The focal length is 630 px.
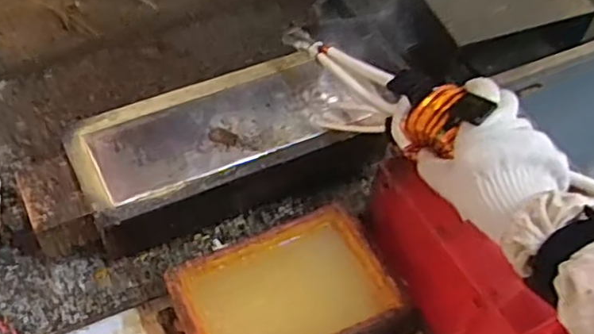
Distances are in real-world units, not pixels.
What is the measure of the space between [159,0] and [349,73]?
445 mm

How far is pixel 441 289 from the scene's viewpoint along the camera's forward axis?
2.002 ft

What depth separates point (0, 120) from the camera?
77.2cm

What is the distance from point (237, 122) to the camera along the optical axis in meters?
0.692

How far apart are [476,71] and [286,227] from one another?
485 mm

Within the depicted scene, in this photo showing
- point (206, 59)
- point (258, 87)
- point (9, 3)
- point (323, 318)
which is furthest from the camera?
point (9, 3)

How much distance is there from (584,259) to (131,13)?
73.7 cm

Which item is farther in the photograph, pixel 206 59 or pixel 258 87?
pixel 206 59

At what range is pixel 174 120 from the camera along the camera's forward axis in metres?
0.680

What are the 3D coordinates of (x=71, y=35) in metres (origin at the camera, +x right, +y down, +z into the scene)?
(-0.328, -0.190, 0.899)

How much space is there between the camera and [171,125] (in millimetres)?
675

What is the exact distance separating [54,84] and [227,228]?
0.325 m

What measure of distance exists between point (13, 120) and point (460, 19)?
658 millimetres

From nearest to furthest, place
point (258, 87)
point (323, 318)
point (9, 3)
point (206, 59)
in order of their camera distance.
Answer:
point (323, 318)
point (258, 87)
point (206, 59)
point (9, 3)

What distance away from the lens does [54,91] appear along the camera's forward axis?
0.811 metres

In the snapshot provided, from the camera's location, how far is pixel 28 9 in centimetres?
93.3

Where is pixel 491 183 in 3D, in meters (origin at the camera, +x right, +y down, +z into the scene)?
(0.152, 0.014, 0.511)

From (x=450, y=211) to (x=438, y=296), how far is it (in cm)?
9.6

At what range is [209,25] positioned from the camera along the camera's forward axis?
3.037 feet

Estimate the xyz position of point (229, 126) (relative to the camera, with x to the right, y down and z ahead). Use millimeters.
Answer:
(-76, -43, 687)

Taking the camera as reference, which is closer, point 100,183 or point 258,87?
point 100,183

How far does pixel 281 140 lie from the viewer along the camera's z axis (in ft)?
2.231

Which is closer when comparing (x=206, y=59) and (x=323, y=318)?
(x=323, y=318)
